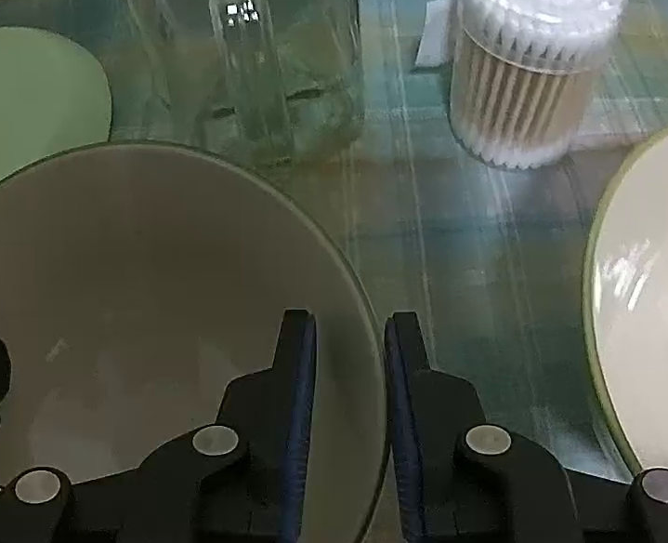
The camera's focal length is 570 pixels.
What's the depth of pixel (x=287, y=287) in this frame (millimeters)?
136 mm.
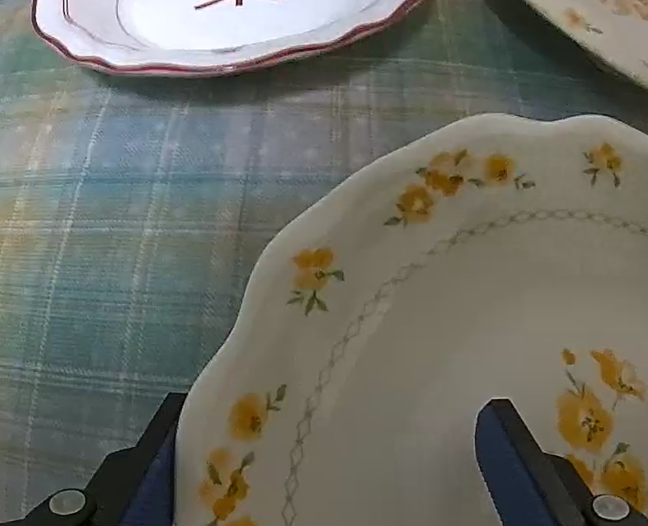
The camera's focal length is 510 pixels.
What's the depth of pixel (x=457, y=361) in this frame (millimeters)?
129 mm.
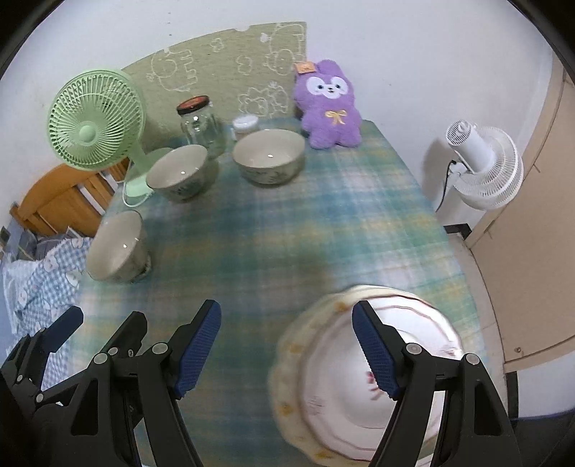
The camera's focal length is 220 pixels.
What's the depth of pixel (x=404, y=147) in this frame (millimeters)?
600 mm.
